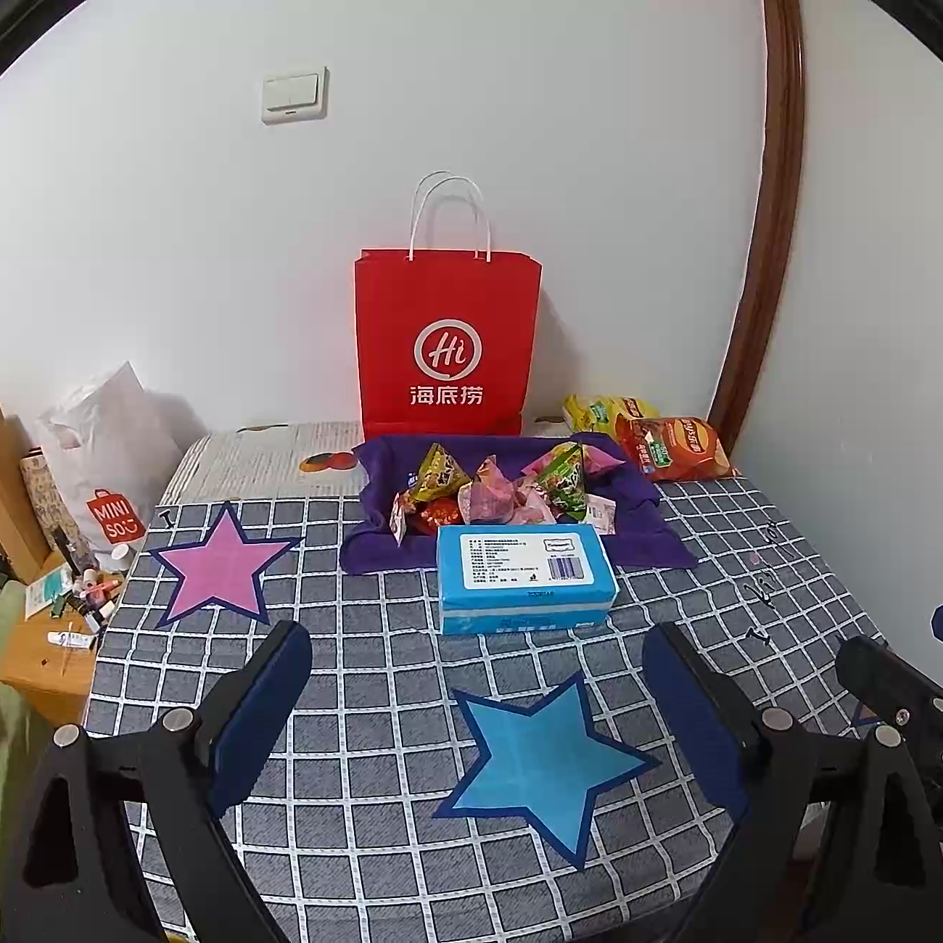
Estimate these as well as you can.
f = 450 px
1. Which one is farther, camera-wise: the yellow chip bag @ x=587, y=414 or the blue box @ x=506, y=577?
The yellow chip bag
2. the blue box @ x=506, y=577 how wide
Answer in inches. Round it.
~4 in
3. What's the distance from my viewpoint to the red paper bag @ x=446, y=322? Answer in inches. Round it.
~20 in
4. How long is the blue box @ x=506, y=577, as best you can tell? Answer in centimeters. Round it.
~15 cm
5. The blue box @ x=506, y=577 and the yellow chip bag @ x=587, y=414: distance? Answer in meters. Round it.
~0.38 m
